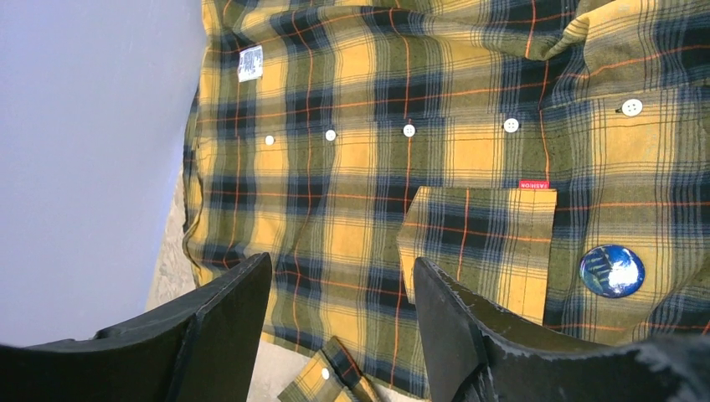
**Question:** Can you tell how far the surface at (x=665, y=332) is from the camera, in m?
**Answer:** 0.257 meters

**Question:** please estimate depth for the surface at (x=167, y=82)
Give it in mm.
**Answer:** 545 millimeters

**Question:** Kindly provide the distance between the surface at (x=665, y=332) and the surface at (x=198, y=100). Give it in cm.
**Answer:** 61.8 centimeters

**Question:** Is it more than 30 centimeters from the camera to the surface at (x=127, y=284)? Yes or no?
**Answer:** Yes

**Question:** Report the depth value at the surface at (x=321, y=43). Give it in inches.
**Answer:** 17.2 inches

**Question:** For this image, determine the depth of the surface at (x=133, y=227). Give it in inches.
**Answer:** 23.0 inches

